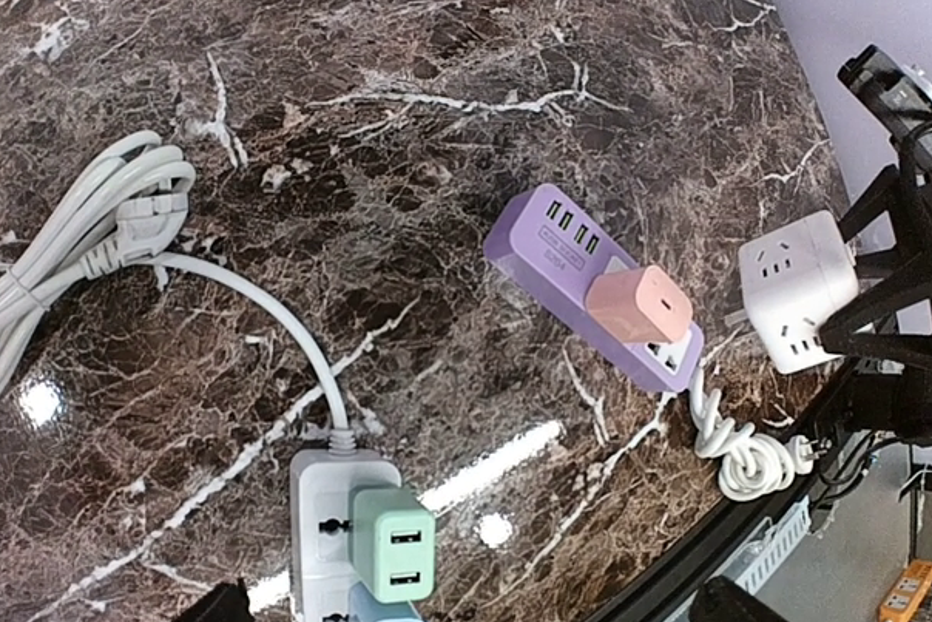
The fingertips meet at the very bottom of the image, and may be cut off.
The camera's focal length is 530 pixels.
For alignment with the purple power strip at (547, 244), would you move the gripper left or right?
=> right
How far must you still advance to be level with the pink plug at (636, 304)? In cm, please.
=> approximately 17.6 centimeters
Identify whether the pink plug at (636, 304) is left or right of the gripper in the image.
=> right
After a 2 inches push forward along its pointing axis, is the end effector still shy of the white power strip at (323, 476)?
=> yes
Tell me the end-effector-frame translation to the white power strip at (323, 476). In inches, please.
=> 2.7 inches left; 2.4 inches down; 4.7 inches forward
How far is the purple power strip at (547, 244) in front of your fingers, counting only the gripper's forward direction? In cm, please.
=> approximately 21.5 centimeters
